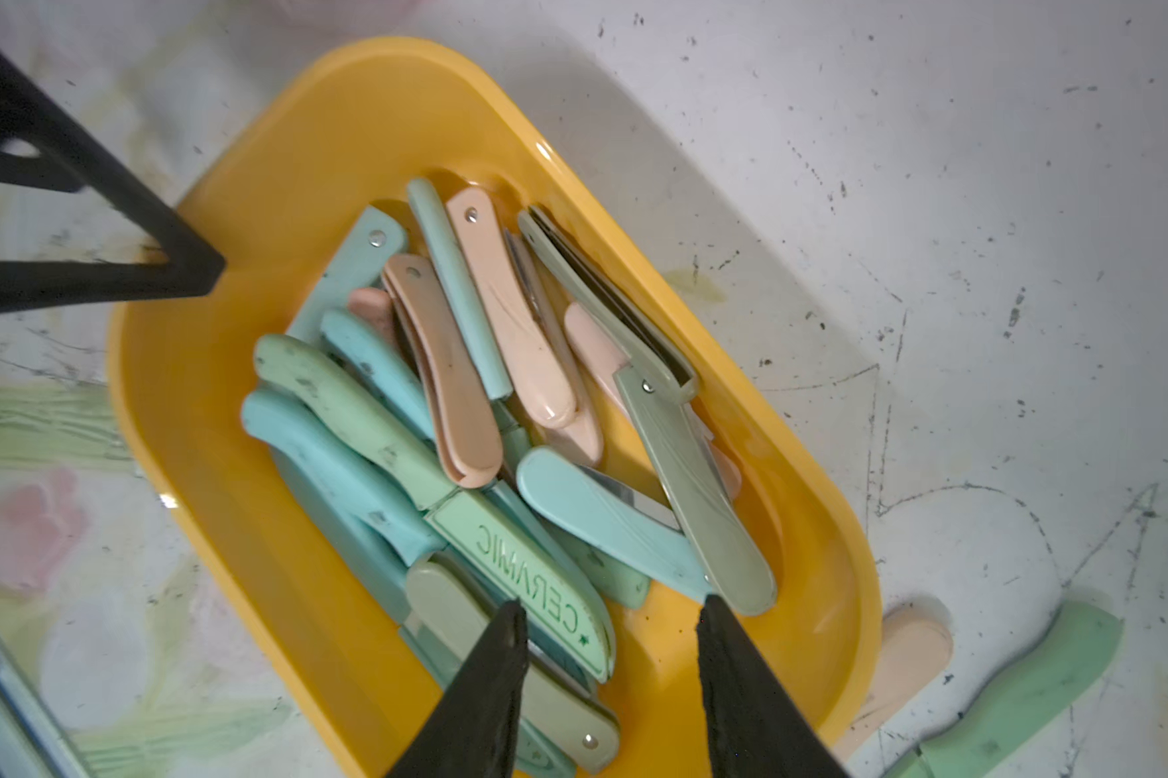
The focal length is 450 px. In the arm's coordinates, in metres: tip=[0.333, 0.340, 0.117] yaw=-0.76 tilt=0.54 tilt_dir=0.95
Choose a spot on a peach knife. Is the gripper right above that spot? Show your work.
Peach knife: at (903, 657)
Going straight down, the gripper lands at: (624, 529)
Gap right in the image ≈ 0.106 m
Gap up in the image ≈ -0.044 m
Image right, in the arm's axes = (cos(yaw), sin(yaw)) = (cos(-0.76), sin(-0.76)) = (0.725, -0.689)
Image up, in the arm's axes = (-sin(yaw), cos(yaw)) = (0.689, 0.725)
Move = gap right · image right + gap up · image up = 0.106 · (0.725, -0.689) + (-0.044) · (0.689, 0.725) = (0.047, -0.105) m
Target = tip + move = (0.333, 0.340) + (0.047, -0.105) = (0.380, 0.235) m
Distance to move = √(0.047² + (-0.105)²) = 0.115 m
Lined up (within 0.02 m)? 0.115 ≥ 0.02, so no
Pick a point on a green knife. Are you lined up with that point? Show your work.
Green knife: at (1028, 684)
Going straight down, the gripper lands at: (624, 529)
Gap right in the image ≈ 0.149 m
Gap up in the image ≈ -0.051 m
Image right, in the arm's axes = (cos(yaw), sin(yaw)) = (cos(-0.76), sin(-0.76)) = (0.725, -0.689)
Image up, in the arm's axes = (-sin(yaw), cos(yaw)) = (0.689, 0.725)
Move = gap right · image right + gap up · image up = 0.149 · (0.725, -0.689) + (-0.051) · (0.689, 0.725) = (0.073, -0.140) m
Target = tip + move = (0.333, 0.340) + (0.073, -0.140) = (0.406, 0.200) m
Distance to move = √(0.073² + (-0.140)²) = 0.158 m
Lined up (within 0.02 m)? 0.158 ≥ 0.02, so no
